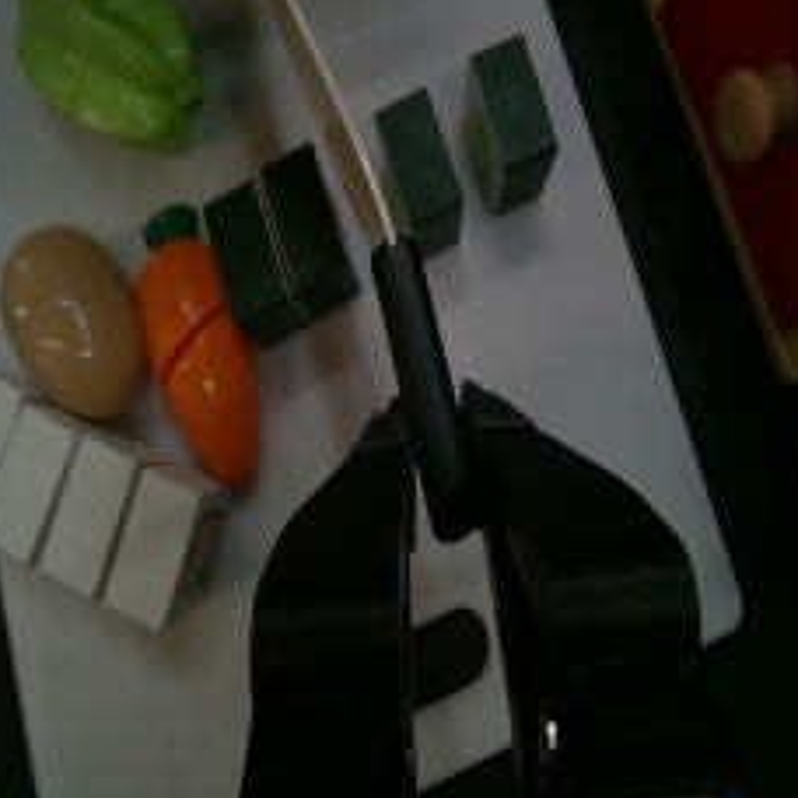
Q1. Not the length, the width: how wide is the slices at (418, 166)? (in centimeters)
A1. Close to 2.2 cm.

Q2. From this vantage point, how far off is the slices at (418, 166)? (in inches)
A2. Somewhere near 8.3 in.

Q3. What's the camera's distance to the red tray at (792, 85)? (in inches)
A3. About 7.5 in.

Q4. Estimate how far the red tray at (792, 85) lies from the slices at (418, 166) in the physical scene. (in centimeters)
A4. About 13.4 cm, straight-line.

